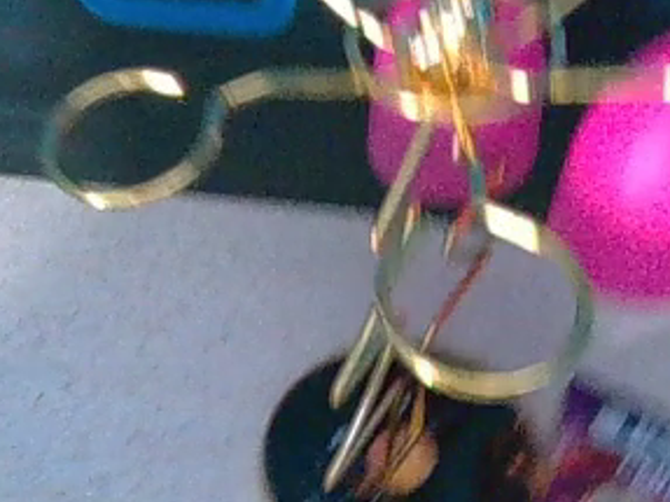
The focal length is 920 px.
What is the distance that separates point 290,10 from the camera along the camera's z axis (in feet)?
1.744

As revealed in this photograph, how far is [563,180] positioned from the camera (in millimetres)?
421

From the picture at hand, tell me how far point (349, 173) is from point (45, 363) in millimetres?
234

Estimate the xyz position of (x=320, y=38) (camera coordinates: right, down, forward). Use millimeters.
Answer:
(-9, -120, 542)

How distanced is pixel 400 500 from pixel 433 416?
0.180 feet

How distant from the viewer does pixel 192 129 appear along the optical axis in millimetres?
609

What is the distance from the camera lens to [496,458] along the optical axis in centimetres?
50.0

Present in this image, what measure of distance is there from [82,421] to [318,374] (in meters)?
0.146

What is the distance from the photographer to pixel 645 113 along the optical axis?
1.244 ft

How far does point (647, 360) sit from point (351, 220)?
8.24 inches

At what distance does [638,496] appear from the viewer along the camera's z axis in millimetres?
467

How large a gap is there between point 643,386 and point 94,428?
1.073 feet

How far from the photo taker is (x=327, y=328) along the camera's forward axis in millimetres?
581

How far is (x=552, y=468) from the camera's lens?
49.1 centimetres

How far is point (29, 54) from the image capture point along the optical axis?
58.1cm

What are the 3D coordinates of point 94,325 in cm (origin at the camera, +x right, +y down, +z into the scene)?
(-15.6, 4.8, 58.1)

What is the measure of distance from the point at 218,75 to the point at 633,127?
27.5 cm

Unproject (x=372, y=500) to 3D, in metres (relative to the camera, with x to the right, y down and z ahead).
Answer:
(0.020, 0.134, 0.484)
